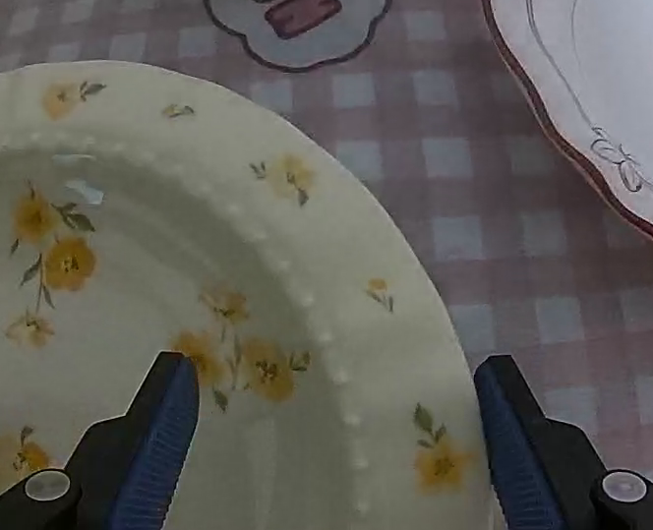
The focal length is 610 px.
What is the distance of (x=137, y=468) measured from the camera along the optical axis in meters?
0.084

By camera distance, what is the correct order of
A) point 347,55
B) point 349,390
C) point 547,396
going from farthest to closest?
point 347,55
point 547,396
point 349,390

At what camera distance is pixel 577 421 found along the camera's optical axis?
137 mm

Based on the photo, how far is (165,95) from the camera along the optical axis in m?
0.135

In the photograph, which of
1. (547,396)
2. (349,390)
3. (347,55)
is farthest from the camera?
(347,55)

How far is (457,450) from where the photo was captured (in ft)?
0.351

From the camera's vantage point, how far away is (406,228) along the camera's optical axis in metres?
0.157

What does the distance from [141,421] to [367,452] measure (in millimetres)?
42

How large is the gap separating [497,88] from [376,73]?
37 millimetres

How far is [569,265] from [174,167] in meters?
0.102

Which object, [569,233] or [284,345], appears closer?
[284,345]

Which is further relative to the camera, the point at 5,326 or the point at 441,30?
the point at 441,30

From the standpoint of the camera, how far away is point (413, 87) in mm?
172

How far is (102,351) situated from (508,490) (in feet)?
0.325

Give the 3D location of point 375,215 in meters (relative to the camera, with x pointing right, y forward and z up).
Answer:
(0.010, 0.123, 0.010)

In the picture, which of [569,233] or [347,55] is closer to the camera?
[569,233]

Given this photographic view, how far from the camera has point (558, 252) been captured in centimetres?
15.2

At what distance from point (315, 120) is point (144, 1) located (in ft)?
0.269

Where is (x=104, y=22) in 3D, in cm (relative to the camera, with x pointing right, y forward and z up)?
(-7.8, 18.9, 8.3)

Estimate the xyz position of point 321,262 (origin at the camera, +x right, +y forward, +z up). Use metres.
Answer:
(-0.001, 0.121, 0.001)

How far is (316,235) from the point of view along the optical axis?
0.402 ft

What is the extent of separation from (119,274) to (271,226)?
4.6 centimetres

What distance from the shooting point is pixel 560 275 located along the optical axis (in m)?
0.150
